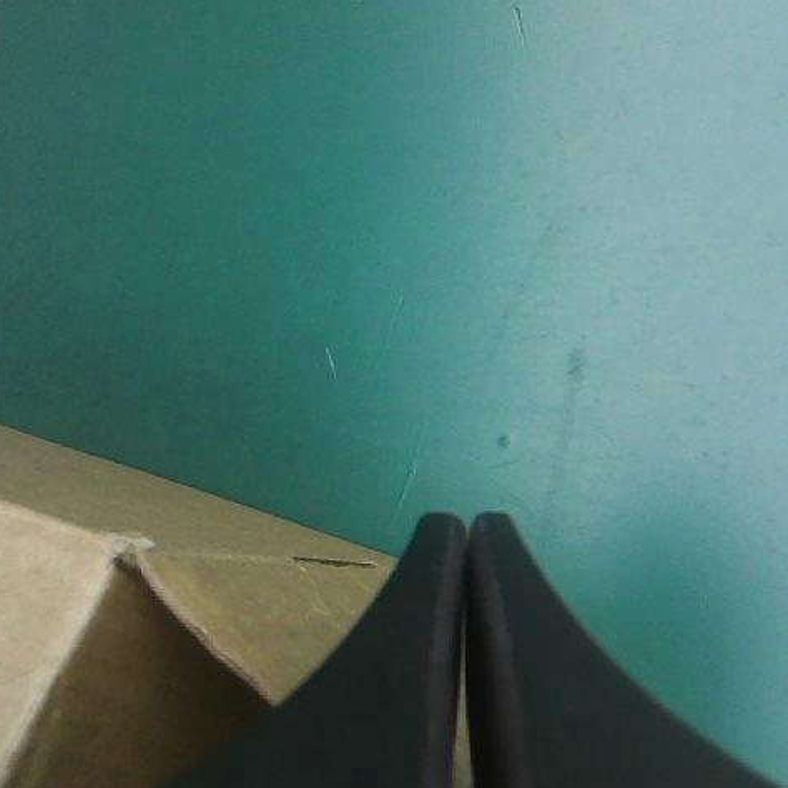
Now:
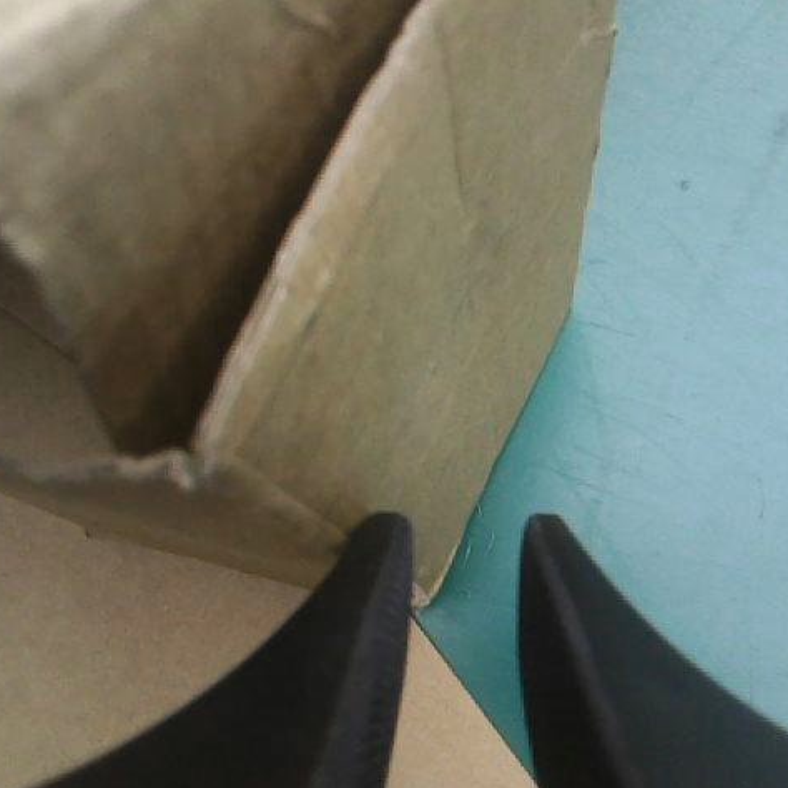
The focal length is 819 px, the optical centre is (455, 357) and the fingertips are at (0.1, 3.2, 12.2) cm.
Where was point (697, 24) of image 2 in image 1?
[481, 281]
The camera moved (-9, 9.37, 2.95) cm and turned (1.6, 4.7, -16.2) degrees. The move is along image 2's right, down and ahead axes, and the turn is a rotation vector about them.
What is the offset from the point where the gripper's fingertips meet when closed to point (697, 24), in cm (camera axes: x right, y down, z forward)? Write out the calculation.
Same point in image 1: (481, 281)
Lens distortion: small
With the camera's turn undone = (481, 281) rotated by (-1.6, -4.7, 16.2) degrees = (432, 305)
Parallax in y = 305 - 24 = 281 px
Pixels from centre = 305 - 357 = -52 px
Depth = (focal length * move down - pixels from centre * move ahead) / parallax = (819 * 9.37 - (-52) * 2.95) / 281 = (7674.03 - (-153.4)) / 281 = 7827.43 / 281 = 27.9 cm
Right of the camera: about 8.1 cm
Down from the camera: about -11.2 cm
Offset = (right, down, depth) - fingertips = (8.1, -11.2, 27.9) - (0.1, 3.2, 12.2) = (8.0, -14.4, 15.7) cm
Between the fingers? no
